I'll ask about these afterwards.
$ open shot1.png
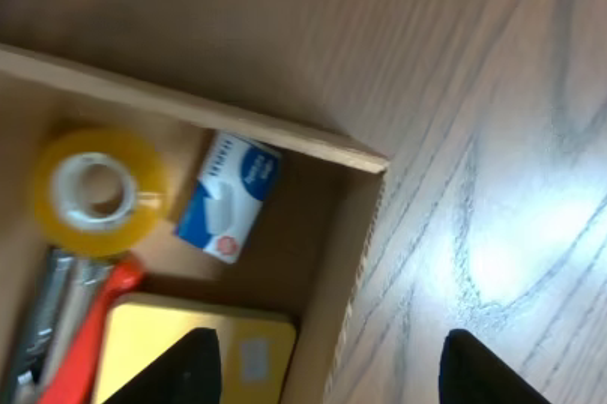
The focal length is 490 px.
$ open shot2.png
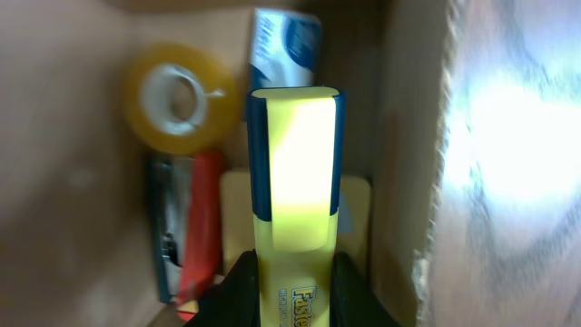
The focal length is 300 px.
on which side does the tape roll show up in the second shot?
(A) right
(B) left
(B)
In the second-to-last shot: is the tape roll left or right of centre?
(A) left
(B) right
(A)
